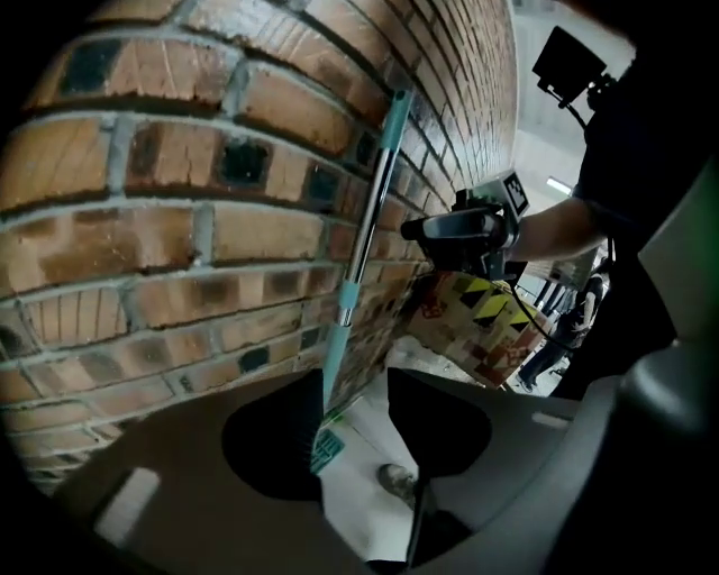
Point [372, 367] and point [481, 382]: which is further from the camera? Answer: Point [372, 367].
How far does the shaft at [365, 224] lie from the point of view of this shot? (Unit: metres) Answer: 0.191 meters.
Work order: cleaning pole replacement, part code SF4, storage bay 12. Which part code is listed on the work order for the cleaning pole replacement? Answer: SF4
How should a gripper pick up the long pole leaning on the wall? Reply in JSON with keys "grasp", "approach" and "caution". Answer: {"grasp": "close the jaws around the pole's shaft", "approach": "come in from the side, across the pole's length", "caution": "keep clear of the bricks and hold firmly so it doesn't slide or swing"}
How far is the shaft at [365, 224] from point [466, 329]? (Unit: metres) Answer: 0.500 meters.
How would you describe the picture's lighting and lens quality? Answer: Dim, with strong fisheye distortion and dark edges.
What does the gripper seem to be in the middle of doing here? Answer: It seems to be reaching for or handling a long-handled cleaning tool propped against a wall.
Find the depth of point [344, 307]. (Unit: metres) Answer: 0.223 meters.
